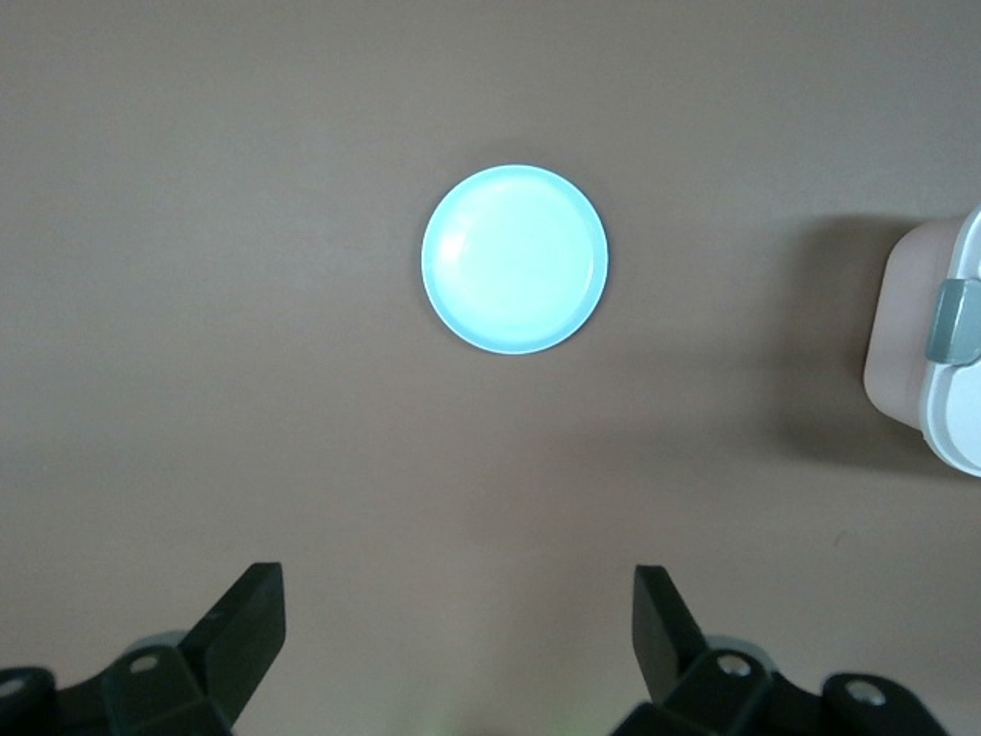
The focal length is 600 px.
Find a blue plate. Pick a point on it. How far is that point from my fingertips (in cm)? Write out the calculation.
Where the fingertips would meet: at (458, 599), depth ~ 16.4 cm
Blue plate: at (515, 256), depth ~ 60.1 cm
Forward = object depth - fingertip depth = 60.1 - 16.4 = 43.7 cm
Right of the fingertips ~ 3.1 cm
Down from the fingertips ~ -18.1 cm
Straight-line distance = sqrt(forward**2 + right**2 + down**2) = sqrt(43.7**2 + 3.1**2 + (-18.1)**2) = 47.4 cm
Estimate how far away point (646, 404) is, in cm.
62.4
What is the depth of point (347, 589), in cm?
66.8
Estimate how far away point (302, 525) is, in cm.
65.9
